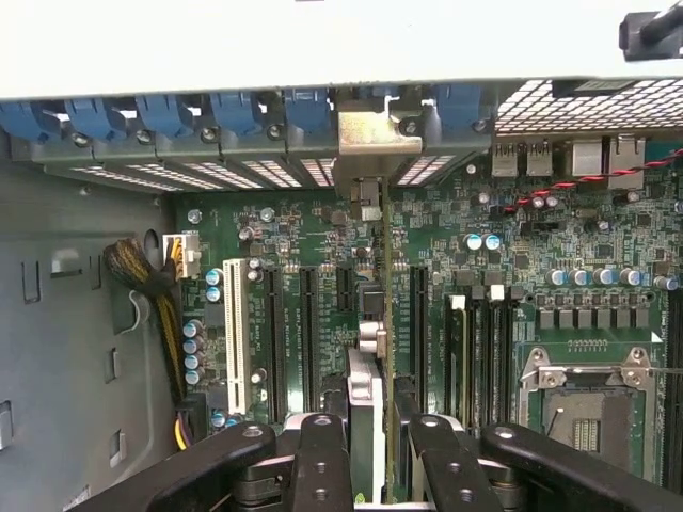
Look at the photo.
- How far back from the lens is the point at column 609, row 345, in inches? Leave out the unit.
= 9.2
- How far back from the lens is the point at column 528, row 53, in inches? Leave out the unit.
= 3.3
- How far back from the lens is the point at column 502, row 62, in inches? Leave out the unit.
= 3.3
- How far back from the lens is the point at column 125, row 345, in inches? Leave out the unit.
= 7.8
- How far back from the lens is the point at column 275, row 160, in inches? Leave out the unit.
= 5.6
